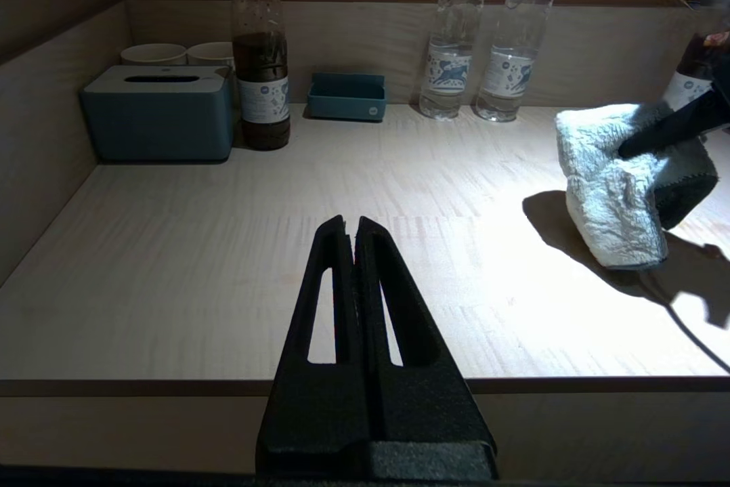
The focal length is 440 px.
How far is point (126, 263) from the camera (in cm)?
35.6
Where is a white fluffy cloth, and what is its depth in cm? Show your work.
Location: (612, 184)
Endpoints: (629, 104), (650, 266)
Size in pixels = sqrt((650 - 629)**2 + (266 - 104)**2) = 163 px
Actual size ~ 13.6 cm
Distance from the camera = focal length * actual size / size in pixels = 440 * 13.6 / 163 = 36.7 cm
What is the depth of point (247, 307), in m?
0.322
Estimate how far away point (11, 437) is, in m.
0.312
